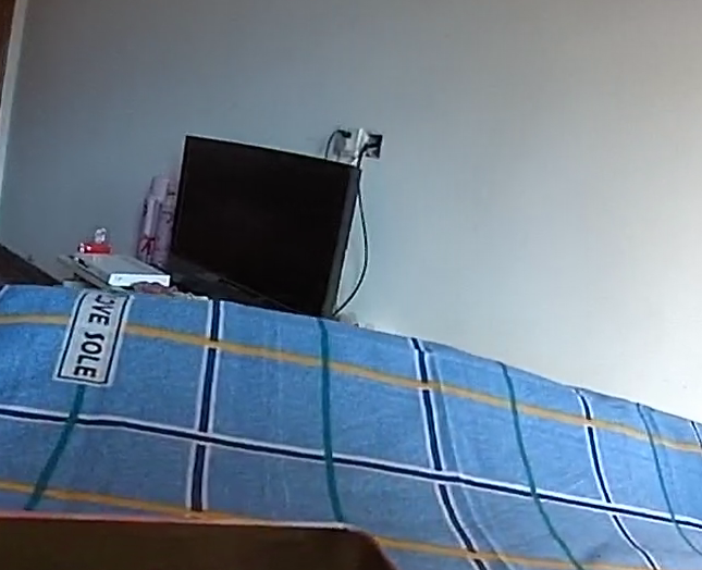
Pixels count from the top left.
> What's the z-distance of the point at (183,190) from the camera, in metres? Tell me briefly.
Looking through the camera, the point at (183,190) is about 2.192 m away.
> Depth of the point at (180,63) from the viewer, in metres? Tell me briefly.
The point at (180,63) lies at roughly 2.556 m from the camera.
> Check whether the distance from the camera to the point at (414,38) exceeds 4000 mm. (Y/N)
N
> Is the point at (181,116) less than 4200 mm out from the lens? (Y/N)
Y
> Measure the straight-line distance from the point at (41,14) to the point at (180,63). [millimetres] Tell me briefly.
distance from the point at (41,14) to the point at (180,63) is roughly 1780 mm
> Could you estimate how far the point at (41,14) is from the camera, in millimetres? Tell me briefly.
The point at (41,14) sits 3631 mm from the camera.
